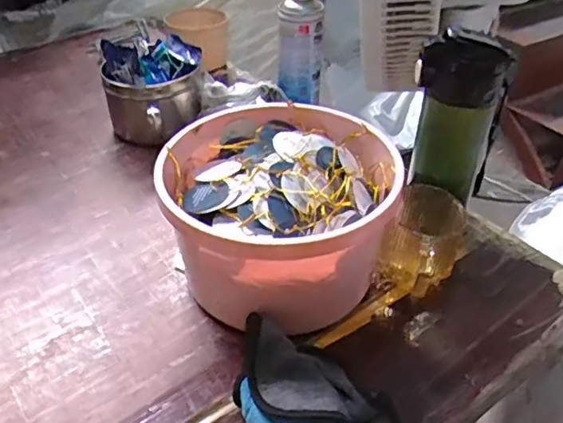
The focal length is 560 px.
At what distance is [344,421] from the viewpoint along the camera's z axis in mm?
412

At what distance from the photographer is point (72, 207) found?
0.682m

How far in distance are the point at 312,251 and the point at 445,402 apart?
0.583ft

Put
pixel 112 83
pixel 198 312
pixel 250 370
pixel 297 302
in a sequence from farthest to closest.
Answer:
pixel 112 83 → pixel 198 312 → pixel 297 302 → pixel 250 370

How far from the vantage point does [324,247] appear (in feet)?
1.454

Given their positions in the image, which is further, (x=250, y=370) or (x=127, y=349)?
(x=127, y=349)

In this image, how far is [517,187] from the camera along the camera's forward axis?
2121 millimetres

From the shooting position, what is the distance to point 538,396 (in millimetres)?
646

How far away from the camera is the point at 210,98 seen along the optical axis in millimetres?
788

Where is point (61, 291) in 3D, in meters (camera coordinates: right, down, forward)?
(-0.225, 0.082, 0.569)

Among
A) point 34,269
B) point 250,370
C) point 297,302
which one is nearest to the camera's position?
point 250,370

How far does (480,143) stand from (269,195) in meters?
0.210

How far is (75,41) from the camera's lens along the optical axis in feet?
3.516

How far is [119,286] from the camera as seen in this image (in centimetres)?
57.6

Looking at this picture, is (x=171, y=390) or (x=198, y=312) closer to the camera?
(x=171, y=390)

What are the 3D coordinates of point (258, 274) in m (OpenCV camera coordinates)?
(-0.019, 0.052, 0.455)

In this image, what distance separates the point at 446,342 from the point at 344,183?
18.6 cm

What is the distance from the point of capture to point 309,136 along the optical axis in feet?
1.822

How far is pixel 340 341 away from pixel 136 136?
0.447 meters

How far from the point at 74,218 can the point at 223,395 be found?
31.3 cm

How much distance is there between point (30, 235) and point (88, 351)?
0.659 feet

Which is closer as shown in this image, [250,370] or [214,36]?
[250,370]

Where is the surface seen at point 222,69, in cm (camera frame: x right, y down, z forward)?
(-10.3, -25.0, 97.6)
